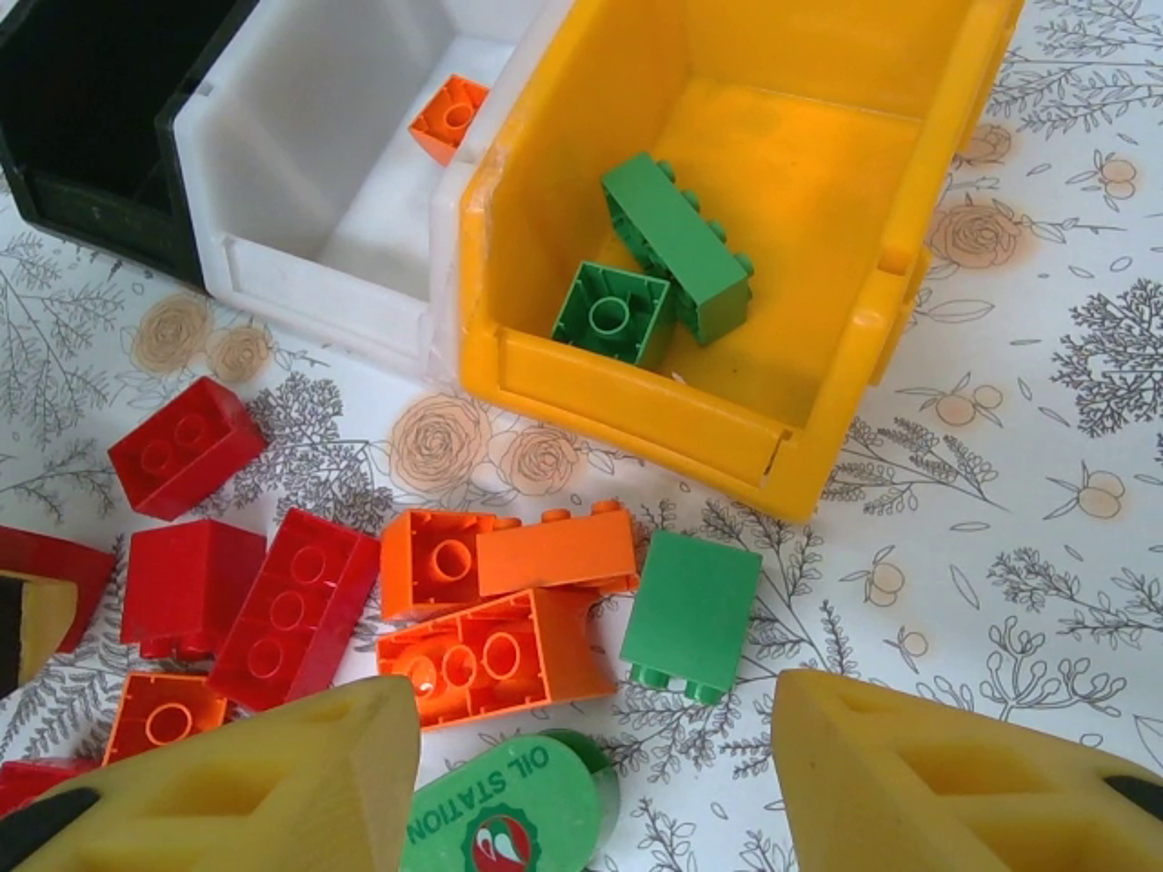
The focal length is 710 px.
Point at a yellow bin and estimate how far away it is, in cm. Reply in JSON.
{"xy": [618, 391], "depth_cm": 21.2}
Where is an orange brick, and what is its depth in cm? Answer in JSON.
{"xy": [447, 115], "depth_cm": 28.9}
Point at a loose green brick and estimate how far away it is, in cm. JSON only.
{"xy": [691, 614], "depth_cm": 19.6}
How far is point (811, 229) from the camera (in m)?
0.260
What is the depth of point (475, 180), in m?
0.203
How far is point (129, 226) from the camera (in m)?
0.288
